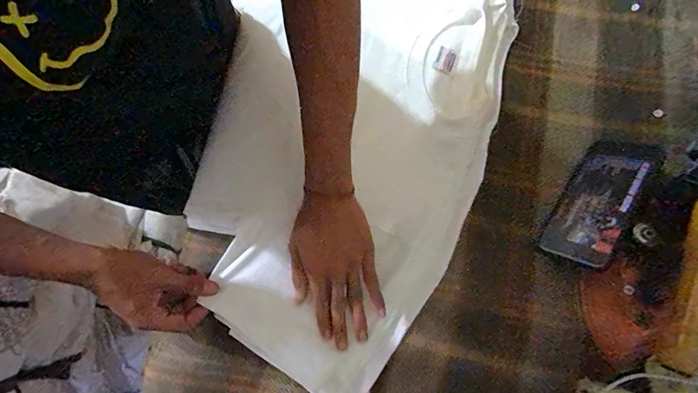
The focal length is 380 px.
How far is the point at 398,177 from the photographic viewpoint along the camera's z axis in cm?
49.4

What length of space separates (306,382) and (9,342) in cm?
72.7

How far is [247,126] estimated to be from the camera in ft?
1.79

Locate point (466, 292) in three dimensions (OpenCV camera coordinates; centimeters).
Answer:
(14.9, 12.1, 48.1)

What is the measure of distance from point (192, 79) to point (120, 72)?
83mm

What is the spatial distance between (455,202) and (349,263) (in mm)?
153

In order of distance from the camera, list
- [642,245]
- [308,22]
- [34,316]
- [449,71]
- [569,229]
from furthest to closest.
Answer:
[34,316]
[449,71]
[569,229]
[642,245]
[308,22]

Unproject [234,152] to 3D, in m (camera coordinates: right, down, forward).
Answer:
(-0.163, -0.063, 0.546)

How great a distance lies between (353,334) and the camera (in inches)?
17.79

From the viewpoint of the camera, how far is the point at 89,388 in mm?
1002

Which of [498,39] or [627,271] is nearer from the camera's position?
[627,271]

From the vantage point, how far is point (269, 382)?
465 millimetres

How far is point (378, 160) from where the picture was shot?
503 millimetres

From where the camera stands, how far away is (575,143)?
49.4cm

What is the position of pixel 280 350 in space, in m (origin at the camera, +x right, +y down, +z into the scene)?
(-0.082, 0.184, 0.457)

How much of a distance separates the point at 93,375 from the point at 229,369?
0.80 meters

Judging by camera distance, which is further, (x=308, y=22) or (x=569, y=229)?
(x=569, y=229)

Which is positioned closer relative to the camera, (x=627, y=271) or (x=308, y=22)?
(x=308, y=22)

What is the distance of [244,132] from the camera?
1.790ft

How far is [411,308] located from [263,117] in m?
0.33

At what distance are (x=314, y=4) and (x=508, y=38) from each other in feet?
1.02

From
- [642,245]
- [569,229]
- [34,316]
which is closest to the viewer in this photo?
[642,245]

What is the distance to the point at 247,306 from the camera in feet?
1.53
